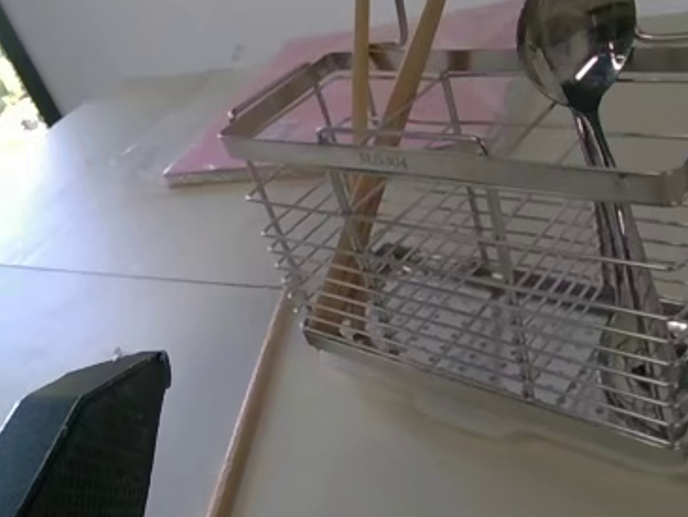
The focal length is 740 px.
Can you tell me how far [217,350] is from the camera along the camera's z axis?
17.08 inches

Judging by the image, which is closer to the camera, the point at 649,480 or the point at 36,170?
the point at 649,480

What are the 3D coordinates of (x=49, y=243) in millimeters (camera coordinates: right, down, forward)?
(-260, -13, 650)

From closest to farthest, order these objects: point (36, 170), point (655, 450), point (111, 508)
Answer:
1. point (111, 508)
2. point (655, 450)
3. point (36, 170)

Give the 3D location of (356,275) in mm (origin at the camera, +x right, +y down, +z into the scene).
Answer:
(7, 10, 393)

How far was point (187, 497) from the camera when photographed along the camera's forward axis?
34.3 centimetres

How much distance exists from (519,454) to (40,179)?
65.1cm

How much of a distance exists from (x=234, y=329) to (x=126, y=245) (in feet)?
0.641

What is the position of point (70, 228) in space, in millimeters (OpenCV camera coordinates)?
(-247, -27, 665)

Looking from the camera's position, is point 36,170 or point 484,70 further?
point 36,170

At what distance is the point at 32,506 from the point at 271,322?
0.379 meters

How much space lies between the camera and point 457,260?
38.7cm

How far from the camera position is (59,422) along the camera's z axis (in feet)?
0.226

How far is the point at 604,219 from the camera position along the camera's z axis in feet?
0.827

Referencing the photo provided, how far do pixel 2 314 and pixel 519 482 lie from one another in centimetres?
42.9

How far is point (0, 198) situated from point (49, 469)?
31.43 inches

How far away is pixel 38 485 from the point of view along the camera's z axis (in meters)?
0.061

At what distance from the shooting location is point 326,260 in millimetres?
409

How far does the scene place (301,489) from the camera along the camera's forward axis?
12.93 inches

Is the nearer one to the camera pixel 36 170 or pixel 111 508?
pixel 111 508

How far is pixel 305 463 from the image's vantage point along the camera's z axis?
1.118 ft

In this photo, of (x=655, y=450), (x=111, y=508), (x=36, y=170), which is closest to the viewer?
(x=111, y=508)
